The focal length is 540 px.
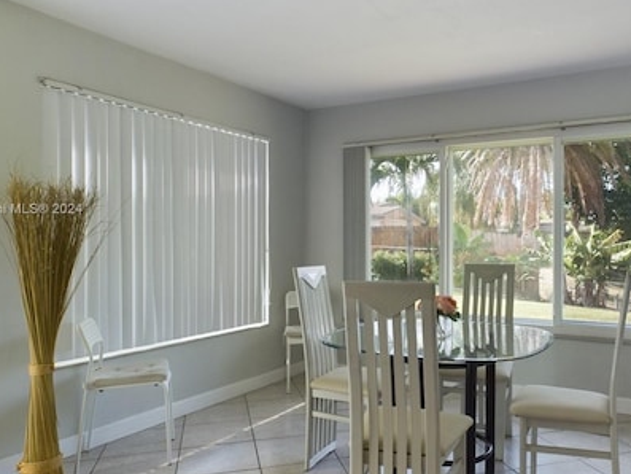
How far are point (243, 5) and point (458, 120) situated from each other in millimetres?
2252

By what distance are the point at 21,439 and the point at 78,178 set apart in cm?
149

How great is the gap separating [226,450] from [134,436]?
0.72 m

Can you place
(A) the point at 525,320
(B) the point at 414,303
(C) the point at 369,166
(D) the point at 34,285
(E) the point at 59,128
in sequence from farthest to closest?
(C) the point at 369,166
(A) the point at 525,320
(E) the point at 59,128
(D) the point at 34,285
(B) the point at 414,303

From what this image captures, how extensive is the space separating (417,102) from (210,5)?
2298 millimetres

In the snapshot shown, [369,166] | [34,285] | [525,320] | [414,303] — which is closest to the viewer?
[414,303]

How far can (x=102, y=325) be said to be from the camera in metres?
3.63

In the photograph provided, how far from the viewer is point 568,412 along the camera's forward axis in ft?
7.86

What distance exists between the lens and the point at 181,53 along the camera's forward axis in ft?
12.6

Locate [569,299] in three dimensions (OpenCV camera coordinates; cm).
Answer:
(201, 50, 403)

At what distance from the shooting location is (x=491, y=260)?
14.4 feet

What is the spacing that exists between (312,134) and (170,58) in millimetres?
1745

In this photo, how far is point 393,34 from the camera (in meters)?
3.26

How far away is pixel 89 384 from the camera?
127 inches

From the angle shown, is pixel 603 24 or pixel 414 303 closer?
pixel 414 303

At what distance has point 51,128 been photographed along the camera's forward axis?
334 cm

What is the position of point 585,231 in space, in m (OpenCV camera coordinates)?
(2.10, -0.04, 3.94)

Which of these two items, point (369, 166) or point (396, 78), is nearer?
point (396, 78)

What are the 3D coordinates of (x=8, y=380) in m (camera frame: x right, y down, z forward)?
(-1.62, 0.76, 3.18)

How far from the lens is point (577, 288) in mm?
4000

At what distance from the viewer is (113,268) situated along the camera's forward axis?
3.67m

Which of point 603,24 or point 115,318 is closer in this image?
point 603,24

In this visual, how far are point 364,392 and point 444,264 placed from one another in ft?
8.61
